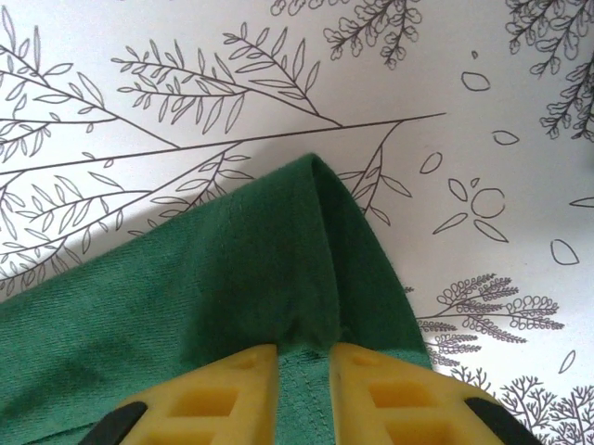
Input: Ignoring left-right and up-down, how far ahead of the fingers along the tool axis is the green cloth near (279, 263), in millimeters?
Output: Still 5 mm.
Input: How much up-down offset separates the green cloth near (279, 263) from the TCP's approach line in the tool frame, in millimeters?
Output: About 26 mm up.
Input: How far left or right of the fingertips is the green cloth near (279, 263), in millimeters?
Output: Probably 6 mm to the left.
